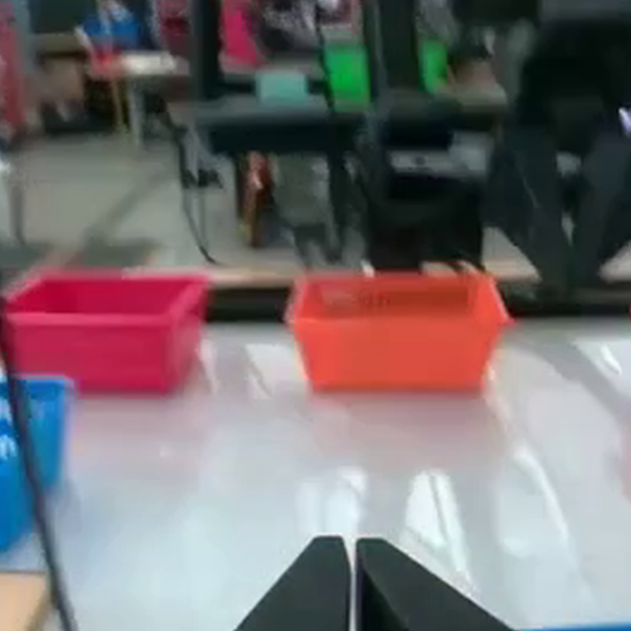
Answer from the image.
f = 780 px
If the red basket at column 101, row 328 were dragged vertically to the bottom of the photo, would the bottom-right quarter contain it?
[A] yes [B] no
[B] no
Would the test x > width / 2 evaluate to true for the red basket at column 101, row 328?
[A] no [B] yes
[A] no
